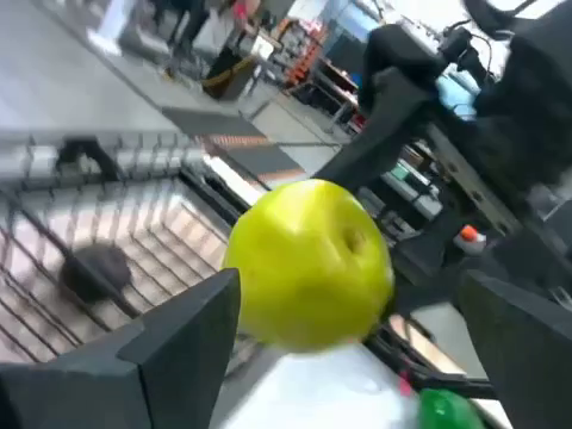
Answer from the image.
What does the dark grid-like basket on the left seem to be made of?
Metal wire
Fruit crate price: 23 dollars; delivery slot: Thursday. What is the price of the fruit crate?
The fruit crate costs 23 dollars.
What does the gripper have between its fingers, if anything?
A yellow-green apple
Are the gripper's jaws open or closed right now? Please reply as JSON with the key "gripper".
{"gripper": "open"}
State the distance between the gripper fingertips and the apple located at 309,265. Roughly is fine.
Approx. 4 cm.
